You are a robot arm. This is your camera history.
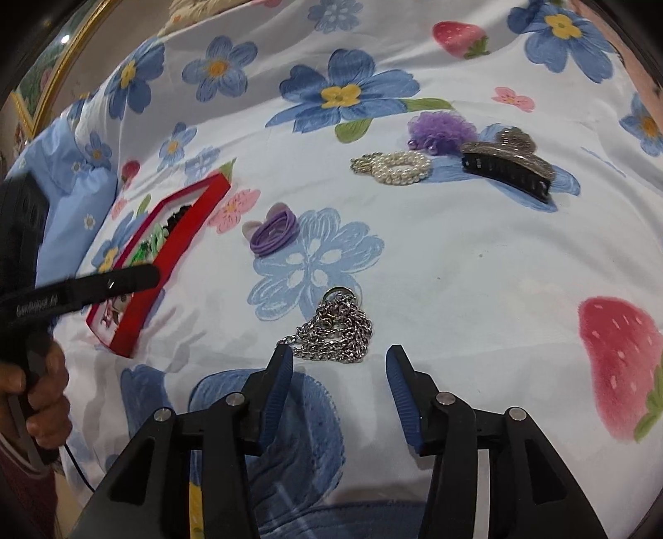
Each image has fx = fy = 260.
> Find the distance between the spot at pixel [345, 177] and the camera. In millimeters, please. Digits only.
244
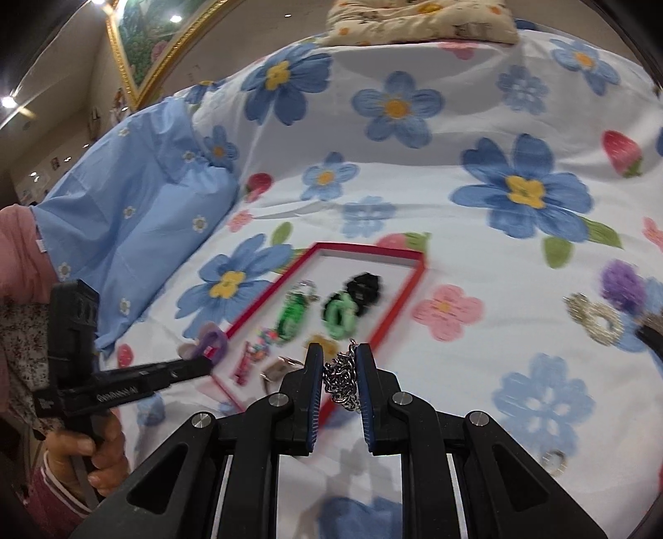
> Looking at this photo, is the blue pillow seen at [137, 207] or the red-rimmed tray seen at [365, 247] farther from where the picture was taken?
blue pillow
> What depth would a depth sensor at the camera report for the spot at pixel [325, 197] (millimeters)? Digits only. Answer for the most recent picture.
533
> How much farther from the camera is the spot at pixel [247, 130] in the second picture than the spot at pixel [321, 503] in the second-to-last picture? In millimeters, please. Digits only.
487
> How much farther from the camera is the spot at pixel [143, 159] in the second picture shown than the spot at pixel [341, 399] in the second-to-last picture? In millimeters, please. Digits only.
494
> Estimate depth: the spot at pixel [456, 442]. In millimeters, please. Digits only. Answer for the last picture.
63
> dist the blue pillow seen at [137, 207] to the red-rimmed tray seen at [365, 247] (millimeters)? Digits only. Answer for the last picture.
766
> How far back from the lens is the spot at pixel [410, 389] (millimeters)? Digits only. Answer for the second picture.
226
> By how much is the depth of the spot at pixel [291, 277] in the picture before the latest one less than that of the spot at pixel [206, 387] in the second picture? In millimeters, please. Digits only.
109
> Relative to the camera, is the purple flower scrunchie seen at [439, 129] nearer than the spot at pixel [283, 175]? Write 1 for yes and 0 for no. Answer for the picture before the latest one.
1
